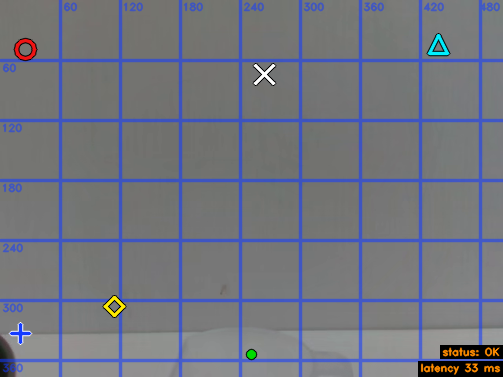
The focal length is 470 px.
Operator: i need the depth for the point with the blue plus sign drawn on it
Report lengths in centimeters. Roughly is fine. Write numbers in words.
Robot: forty-three centimetres
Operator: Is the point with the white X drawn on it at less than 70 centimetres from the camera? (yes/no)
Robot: yes
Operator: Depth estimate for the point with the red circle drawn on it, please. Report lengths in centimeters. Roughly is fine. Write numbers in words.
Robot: thirty-six centimetres
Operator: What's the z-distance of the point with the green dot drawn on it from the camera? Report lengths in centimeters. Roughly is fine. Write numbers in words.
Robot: forty centimetres
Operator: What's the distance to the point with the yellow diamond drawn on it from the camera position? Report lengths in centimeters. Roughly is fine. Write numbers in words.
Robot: forty-two centimetres
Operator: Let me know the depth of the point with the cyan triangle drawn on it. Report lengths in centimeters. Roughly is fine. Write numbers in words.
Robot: thirty-six centimetres
